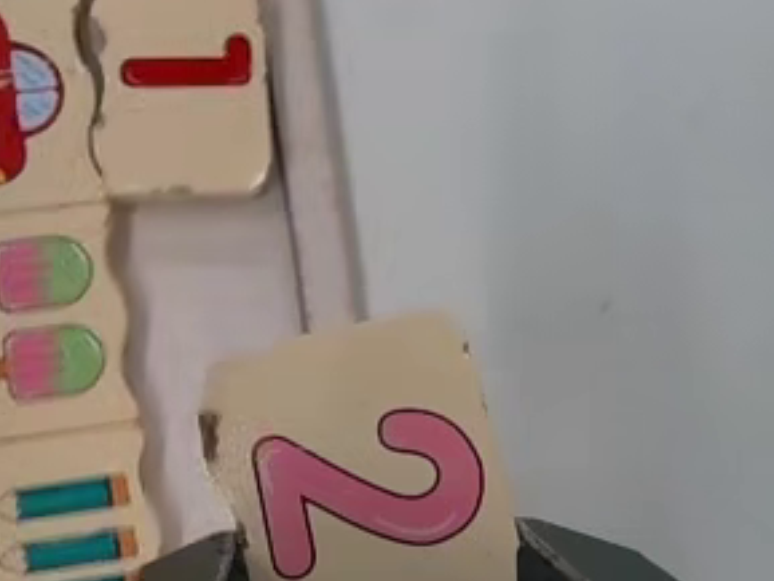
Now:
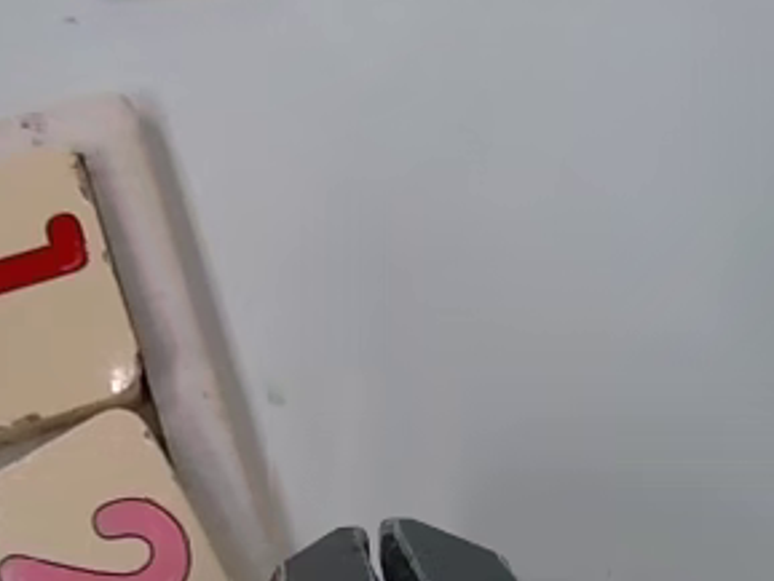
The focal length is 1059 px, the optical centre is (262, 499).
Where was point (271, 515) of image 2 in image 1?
[357, 285]
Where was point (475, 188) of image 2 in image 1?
[542, 61]
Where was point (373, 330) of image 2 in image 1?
[448, 158]
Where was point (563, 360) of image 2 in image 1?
[577, 206]
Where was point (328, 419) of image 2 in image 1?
[405, 219]
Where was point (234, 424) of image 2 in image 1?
[339, 211]
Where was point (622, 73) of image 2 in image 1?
out of view
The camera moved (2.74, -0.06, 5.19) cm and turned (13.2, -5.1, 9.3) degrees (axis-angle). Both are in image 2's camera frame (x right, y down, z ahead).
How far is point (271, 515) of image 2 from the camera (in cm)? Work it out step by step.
In image 1: (357, 285)
Lens distortion: small
Corrected for the turn = (357, 285) rotated by (-13.2, 5.1, -9.3) degrees = (434, 510)
Disparity in x = 434 - 271 = 163 px
Pixels from centre = 434 - 262 = 172 px
Depth = (focal length * move right - pixels from centre * move ahead) / disparity = (1059 * 2.74 - 172 * 5.19) / 163 = (2901.66 - 892.68) / 163 = 2008.98 / 163 = 12.3 cm
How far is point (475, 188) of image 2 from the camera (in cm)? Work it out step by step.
In image 1: (542, 61)
Lens distortion: small
Corrected for the turn = (542, 61) rotated by (-13.2, 5.1, -9.3) degrees = (569, 274)
Disparity in x = 569 - 475 = 94 px
Pixels from centre = 569 - 262 = 307 px
Depth = (focal length * move right - pixels from centre * move ahead) / disparity = (1059 * 2.74 - 307 * 5.19) / 94 = (2901.66 - 1593.33) / 94 = 1308.33 / 94 = 13.9 cm
